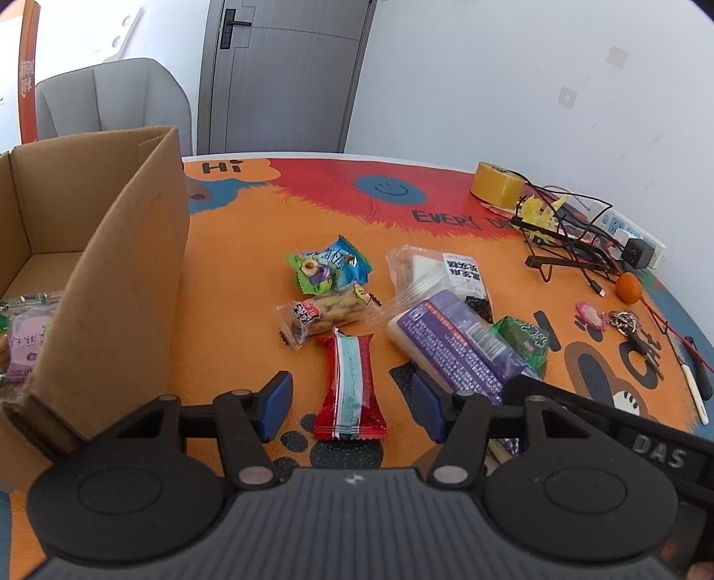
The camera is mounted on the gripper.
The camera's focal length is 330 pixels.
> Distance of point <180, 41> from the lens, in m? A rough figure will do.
1.10 m.
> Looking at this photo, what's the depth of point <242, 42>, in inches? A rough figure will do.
49 in.
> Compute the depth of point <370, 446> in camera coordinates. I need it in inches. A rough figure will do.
6 in.
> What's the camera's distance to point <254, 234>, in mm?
274 mm.
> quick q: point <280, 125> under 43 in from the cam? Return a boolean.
False
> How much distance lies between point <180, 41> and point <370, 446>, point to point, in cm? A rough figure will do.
186 cm.
